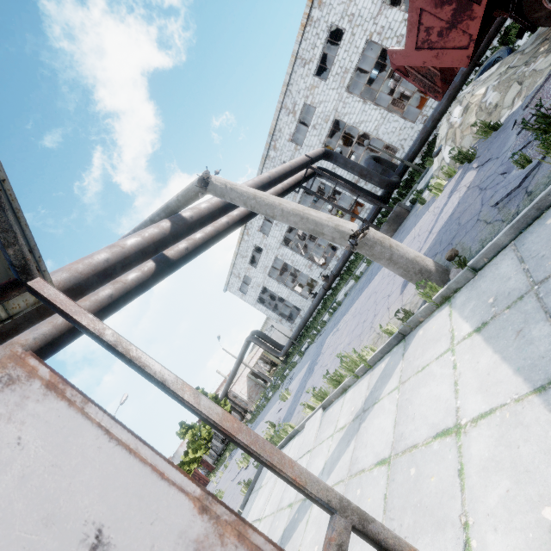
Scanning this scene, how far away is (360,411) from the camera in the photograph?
4523mm

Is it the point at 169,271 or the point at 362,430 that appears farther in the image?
the point at 169,271

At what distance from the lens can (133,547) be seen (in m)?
0.59

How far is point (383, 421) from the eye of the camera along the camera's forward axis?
11.9ft

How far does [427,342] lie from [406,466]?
1615mm

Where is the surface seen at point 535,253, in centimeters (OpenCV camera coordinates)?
(257, -22, 273)

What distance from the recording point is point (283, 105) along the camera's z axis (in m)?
21.0

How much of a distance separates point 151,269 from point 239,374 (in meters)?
44.1

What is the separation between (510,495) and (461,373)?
119cm

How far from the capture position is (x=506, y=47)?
25.6 ft

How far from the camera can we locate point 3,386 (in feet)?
2.33

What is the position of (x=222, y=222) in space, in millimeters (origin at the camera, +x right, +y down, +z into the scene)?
(-1602, -1602, 8336)

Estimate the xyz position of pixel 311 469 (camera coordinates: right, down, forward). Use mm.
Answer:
(660, 3587, 5090)

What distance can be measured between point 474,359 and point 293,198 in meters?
23.1

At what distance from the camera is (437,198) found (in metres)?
8.11

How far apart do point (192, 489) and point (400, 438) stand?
3.14 m

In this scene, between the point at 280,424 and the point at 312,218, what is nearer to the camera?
the point at 312,218

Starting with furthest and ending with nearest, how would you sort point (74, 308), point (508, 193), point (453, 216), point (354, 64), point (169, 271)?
point (354, 64)
point (169, 271)
point (453, 216)
point (508, 193)
point (74, 308)

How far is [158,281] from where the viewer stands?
251 inches

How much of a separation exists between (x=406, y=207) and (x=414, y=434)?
1050cm

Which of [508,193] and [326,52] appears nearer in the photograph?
[508,193]

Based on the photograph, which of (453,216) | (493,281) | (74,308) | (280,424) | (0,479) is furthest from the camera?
(280,424)

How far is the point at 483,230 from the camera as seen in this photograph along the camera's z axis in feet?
13.4
